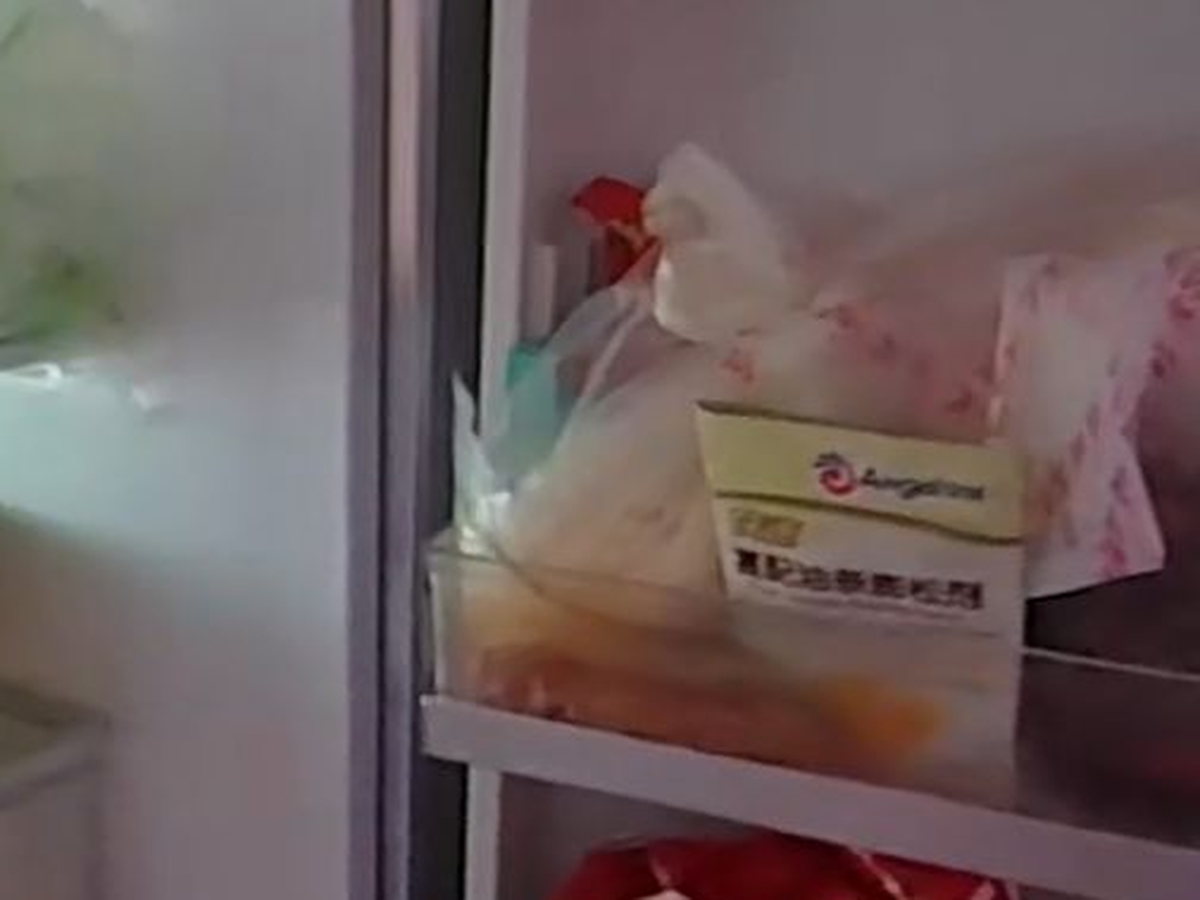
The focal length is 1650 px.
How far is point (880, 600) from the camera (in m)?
0.435
